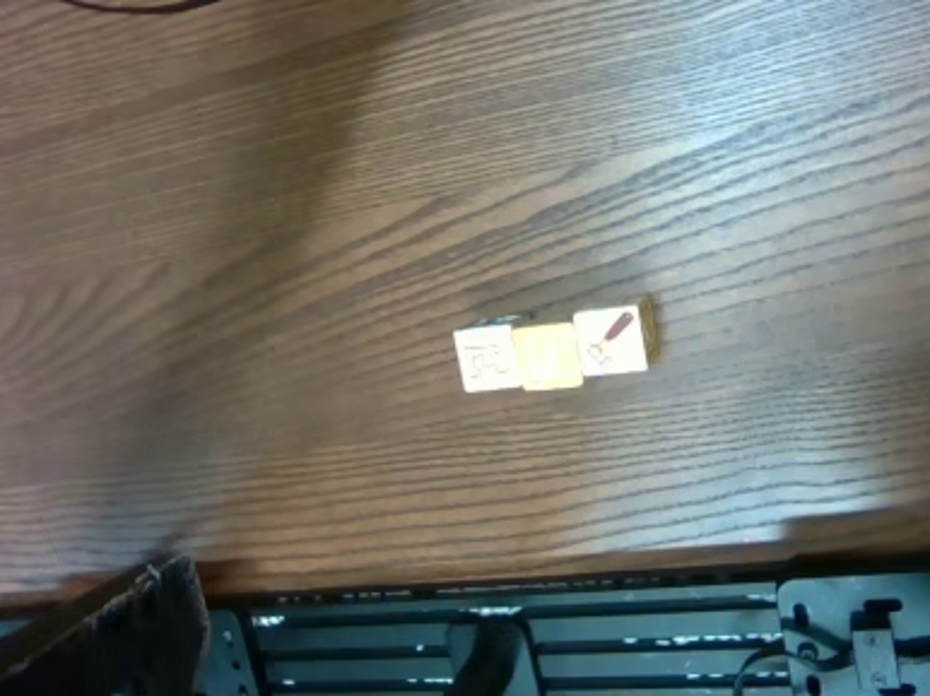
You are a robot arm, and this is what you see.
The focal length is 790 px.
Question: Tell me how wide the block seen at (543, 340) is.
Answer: roughly 27 mm

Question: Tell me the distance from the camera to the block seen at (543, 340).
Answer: Approximately 359 mm.

